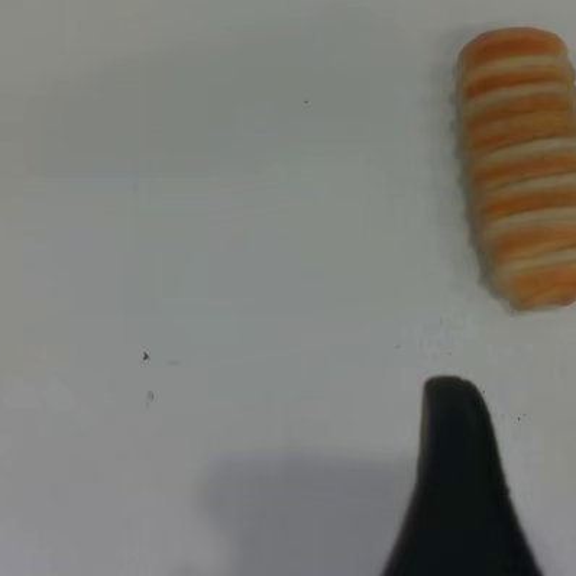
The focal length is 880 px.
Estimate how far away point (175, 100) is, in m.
0.496
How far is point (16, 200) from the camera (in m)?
0.486
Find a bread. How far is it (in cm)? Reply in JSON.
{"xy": [527, 152], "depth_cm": 43.8}
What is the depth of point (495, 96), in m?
0.448
